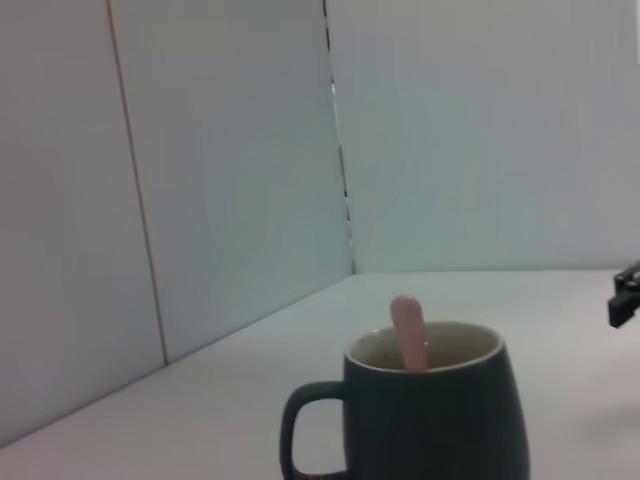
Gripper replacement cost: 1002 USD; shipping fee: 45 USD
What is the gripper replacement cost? 1002 USD
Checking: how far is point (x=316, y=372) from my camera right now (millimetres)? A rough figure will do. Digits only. 543
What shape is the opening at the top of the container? Round
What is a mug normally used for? It is used for holding and drinking beverages such as coffee or tea.
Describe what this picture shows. A dark mug with a pink-handled utensil sticking out of it stands on a white surface, with plain pale panels behind it and part of a dark object at the right edge.
